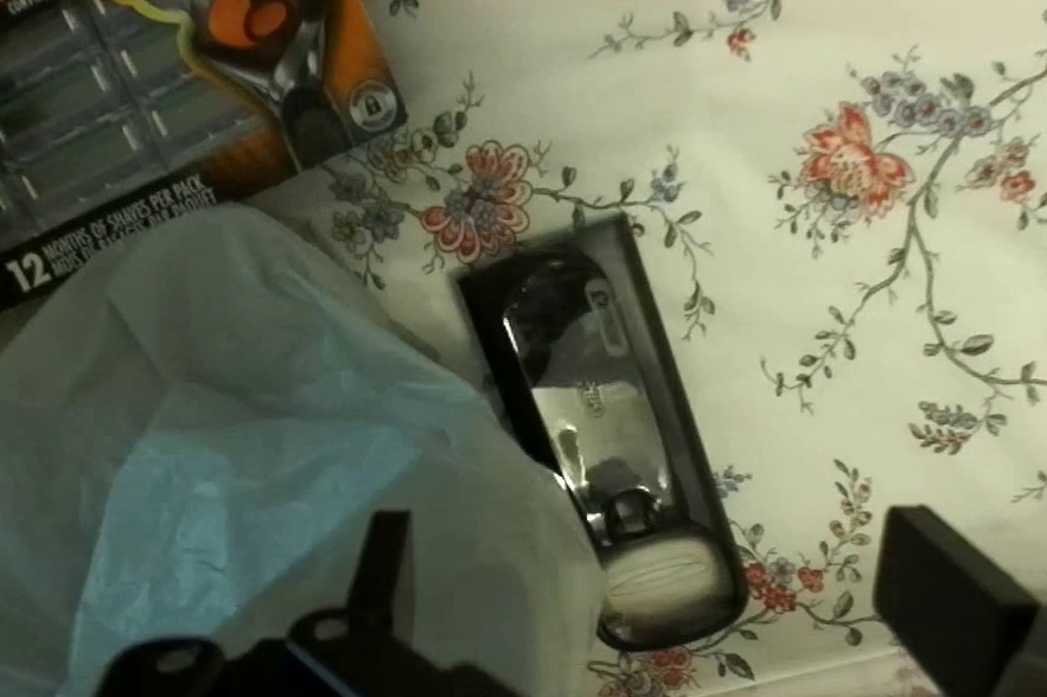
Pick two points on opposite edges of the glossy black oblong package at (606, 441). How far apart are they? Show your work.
Real size ≈ 14.8 cm
Edges: (539, 244), (675, 644)
Size in pixels = √((675 - 539)² + (644 - 244)²) = 422 px
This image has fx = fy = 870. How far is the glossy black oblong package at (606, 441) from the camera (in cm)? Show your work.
Distance = focal length · real size / size in pixels = 870 · 14.8 / 422 = 30.5 cm
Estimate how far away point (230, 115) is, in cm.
25.7
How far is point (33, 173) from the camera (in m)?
0.264
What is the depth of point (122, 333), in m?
0.256
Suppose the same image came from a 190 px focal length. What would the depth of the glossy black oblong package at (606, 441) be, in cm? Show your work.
Distance = focal length · real size / size in pixels = 190 · 14.8 / 422 = 6.7 cm
